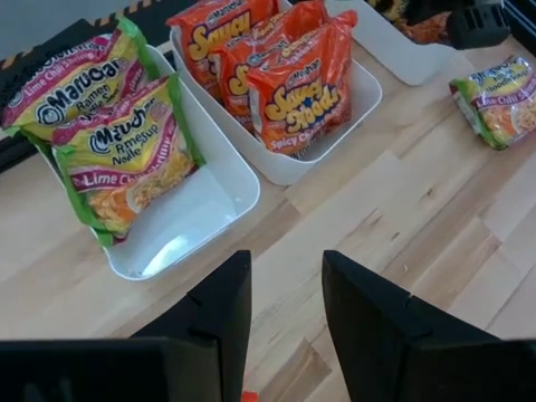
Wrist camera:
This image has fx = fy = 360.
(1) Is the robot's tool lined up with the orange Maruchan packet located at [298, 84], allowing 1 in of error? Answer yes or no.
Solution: no
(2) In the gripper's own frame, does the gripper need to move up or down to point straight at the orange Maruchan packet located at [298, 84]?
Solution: up
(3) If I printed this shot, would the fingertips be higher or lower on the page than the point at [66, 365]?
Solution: higher
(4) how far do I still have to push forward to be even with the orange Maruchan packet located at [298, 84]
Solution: 24.7 cm
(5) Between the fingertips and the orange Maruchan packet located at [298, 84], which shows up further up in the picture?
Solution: the orange Maruchan packet located at [298, 84]
